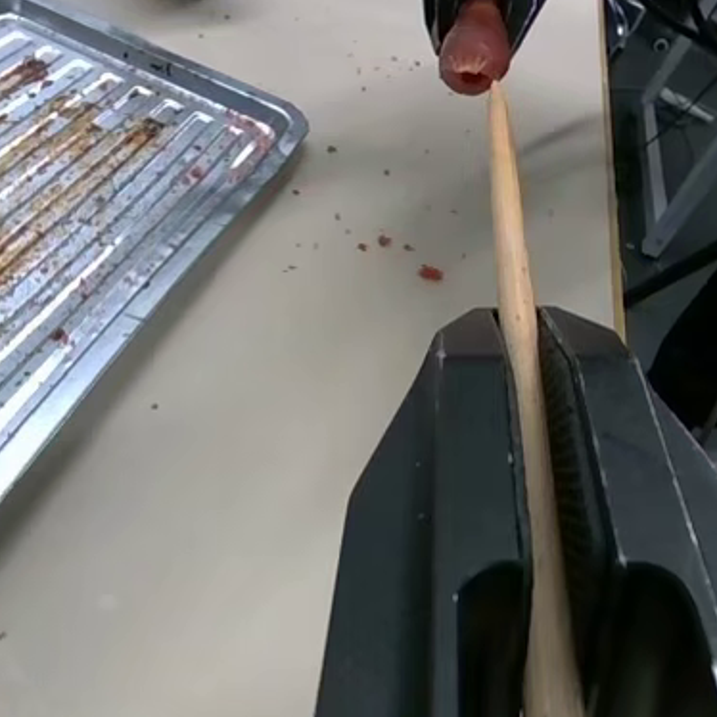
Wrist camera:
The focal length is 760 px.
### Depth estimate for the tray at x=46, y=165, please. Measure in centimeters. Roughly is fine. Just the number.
25

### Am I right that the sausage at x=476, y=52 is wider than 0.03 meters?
No

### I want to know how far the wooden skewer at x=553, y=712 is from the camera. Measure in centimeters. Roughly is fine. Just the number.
6

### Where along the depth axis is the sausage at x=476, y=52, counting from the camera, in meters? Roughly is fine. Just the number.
0.19

